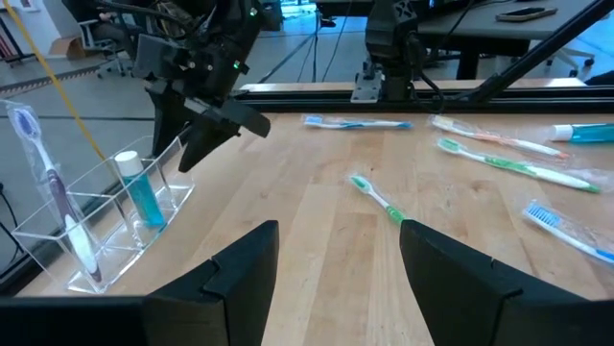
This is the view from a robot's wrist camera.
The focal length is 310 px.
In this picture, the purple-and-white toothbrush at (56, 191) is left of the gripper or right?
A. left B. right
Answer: A
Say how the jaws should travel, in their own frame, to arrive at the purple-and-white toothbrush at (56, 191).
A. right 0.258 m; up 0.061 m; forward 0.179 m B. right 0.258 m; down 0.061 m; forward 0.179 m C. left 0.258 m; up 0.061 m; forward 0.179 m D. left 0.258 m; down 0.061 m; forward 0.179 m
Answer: D
